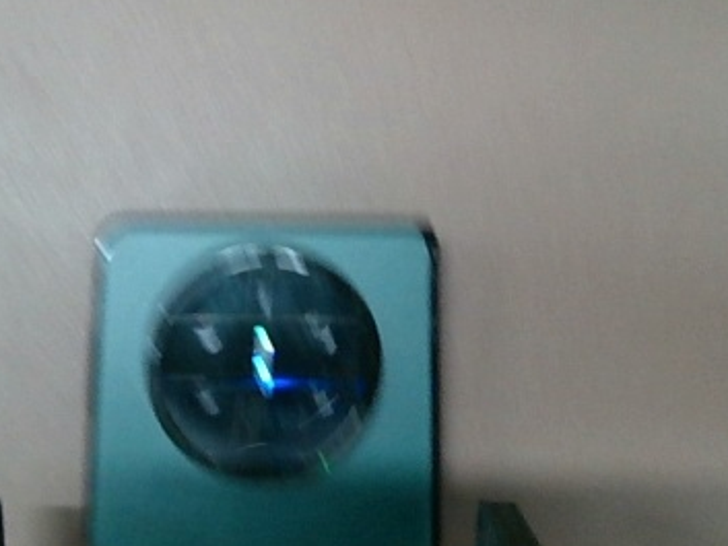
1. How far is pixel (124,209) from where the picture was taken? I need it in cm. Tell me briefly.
The depth is 17.3 cm.
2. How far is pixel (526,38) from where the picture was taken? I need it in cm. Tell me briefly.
The depth is 18.3 cm.
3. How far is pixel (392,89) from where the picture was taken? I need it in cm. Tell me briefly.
The depth is 18.0 cm.
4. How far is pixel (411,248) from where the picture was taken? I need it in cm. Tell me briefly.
The depth is 16.9 cm.
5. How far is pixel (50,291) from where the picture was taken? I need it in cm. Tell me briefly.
The depth is 17.0 cm.
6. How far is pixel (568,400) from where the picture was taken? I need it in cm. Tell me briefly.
The depth is 17.7 cm.
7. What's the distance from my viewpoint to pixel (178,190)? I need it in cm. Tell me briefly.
Pixel (178,190) sits about 17.5 cm away.
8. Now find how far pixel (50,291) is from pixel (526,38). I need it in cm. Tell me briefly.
Looks like 12.1 cm.
